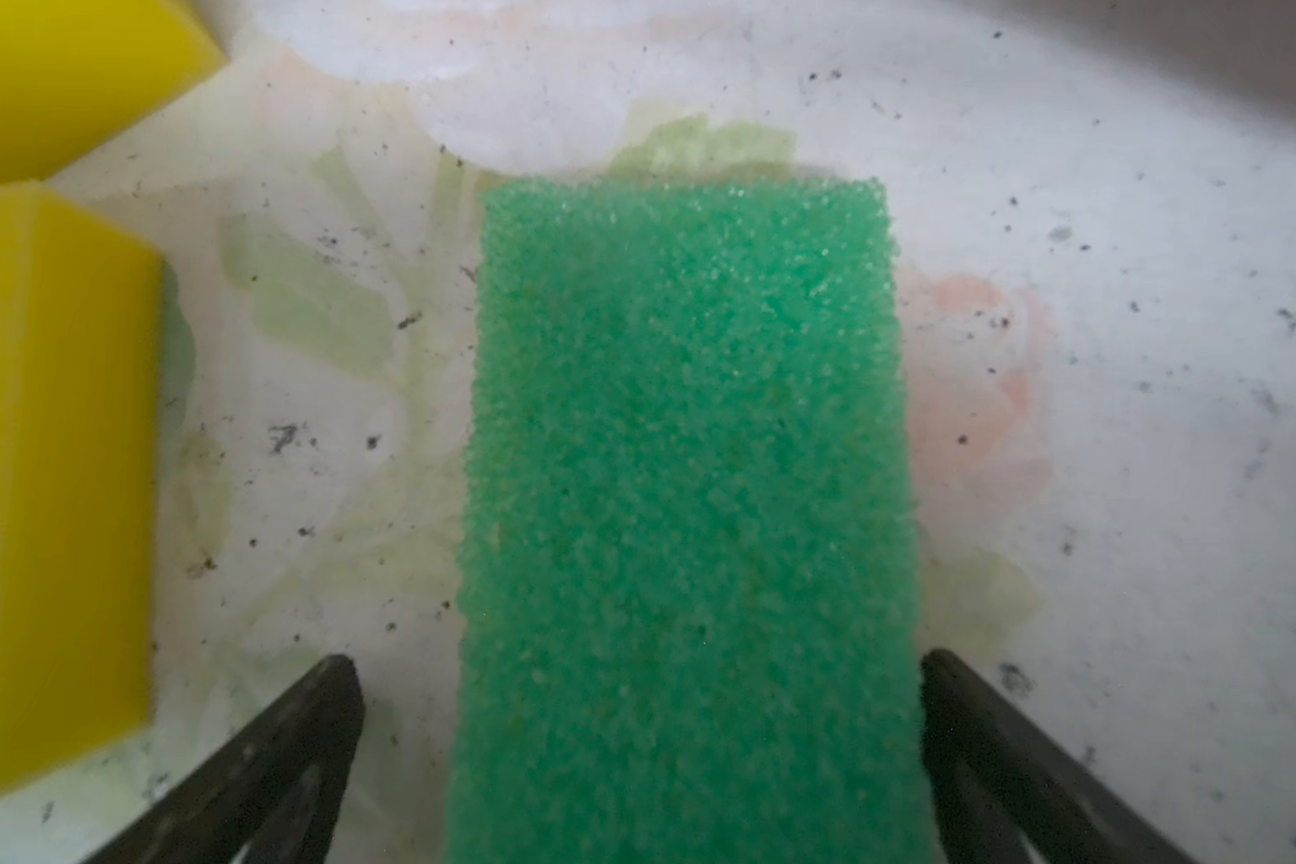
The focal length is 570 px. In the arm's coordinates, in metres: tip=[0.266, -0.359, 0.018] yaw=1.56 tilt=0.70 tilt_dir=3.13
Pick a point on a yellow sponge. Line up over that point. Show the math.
Yellow sponge: pixel (3, 294)
Where the gripper would land: (634, 686)
Offset right in the image ≈ -0.098 m
Offset up in the image ≈ 0.060 m
Image right, in the arm's axes = (cos(yaw), sin(yaw)) = (cos(1.56), sin(1.56)) = (0.011, 1.000)
Image up, in the arm's axes = (-sin(yaw), cos(yaw)) = (-1.000, 0.011)
Move = offset right × image right + offset up × image up = -0.098 × (0.011, 1.000) + 0.060 × (-1.000, 0.011) = (-0.061, -0.097) m
New position = tip + move = (0.266, -0.359) + (-0.061, -0.097) = (0.205, -0.456) m
Length of the move = √((-0.061)² + (-0.097)²) = 0.115 m
Already lined up (within 0.02 m)? 0.115 ≥ 0.02, so no
